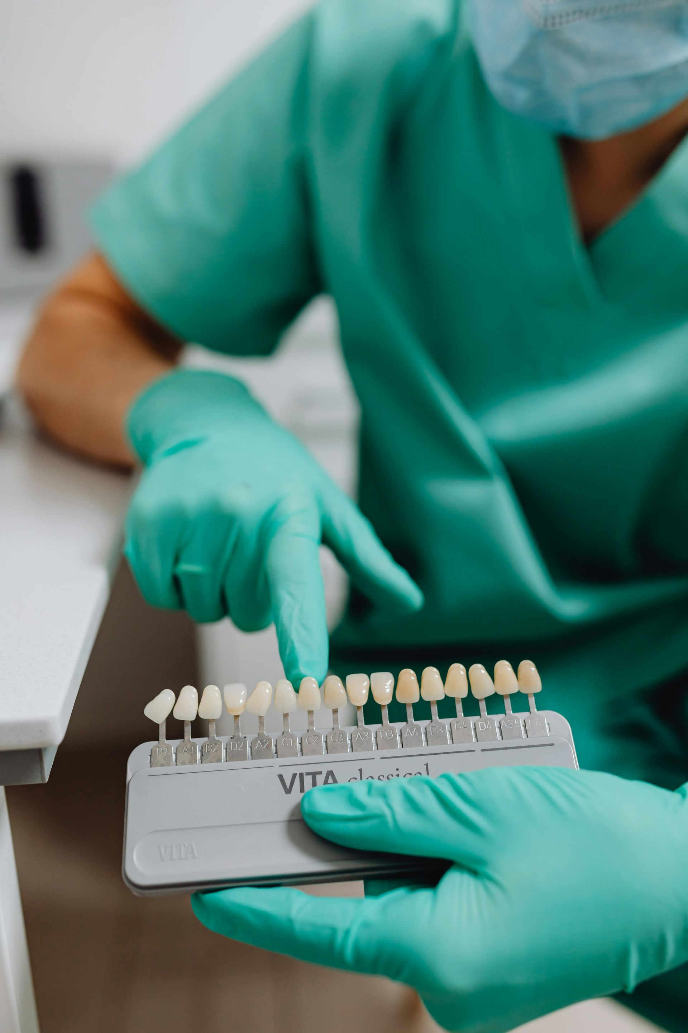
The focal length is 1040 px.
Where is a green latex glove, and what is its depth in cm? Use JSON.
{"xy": [242, 519], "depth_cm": 53.4}
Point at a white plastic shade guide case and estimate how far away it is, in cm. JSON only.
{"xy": [268, 810], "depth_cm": 42.0}
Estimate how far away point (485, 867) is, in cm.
42.0
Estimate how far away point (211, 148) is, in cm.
71.3
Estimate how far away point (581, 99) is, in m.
0.580
